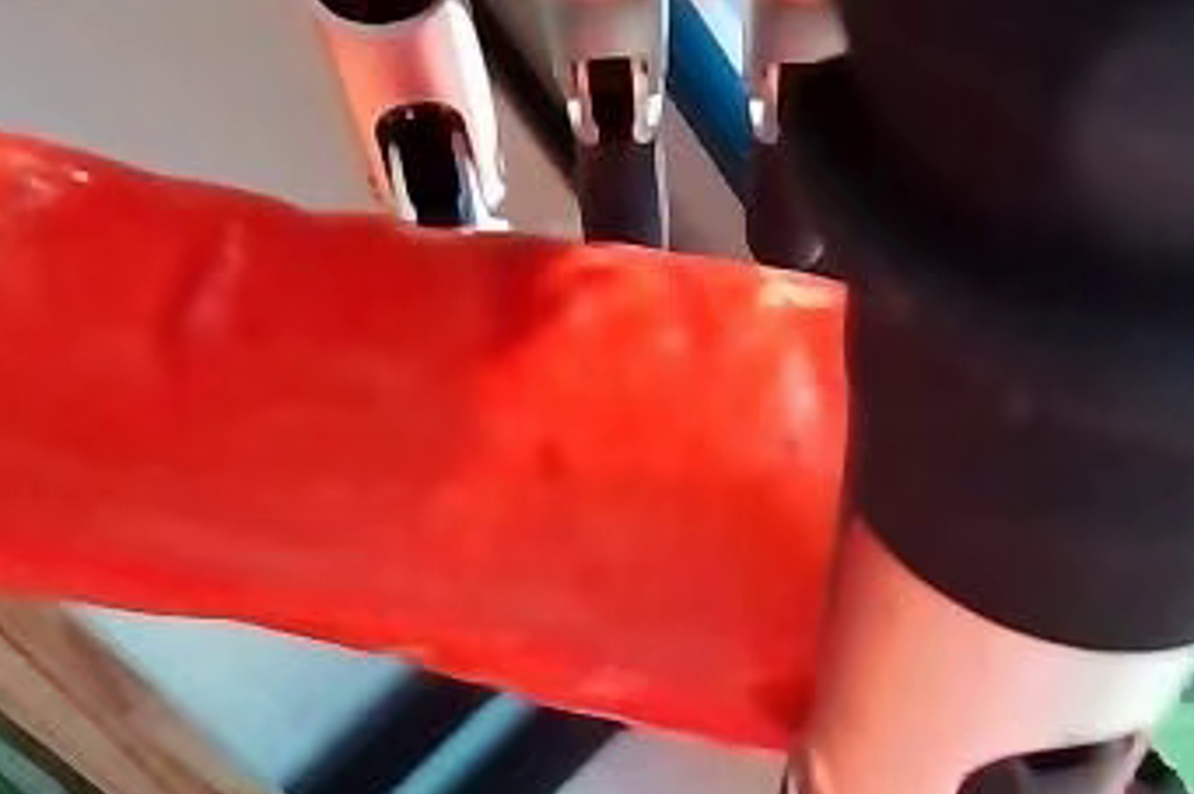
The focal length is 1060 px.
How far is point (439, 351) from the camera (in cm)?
11.7
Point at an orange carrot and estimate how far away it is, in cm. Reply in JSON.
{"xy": [215, 407], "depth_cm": 11.5}
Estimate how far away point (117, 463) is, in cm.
11.6
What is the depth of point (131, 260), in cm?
11.8
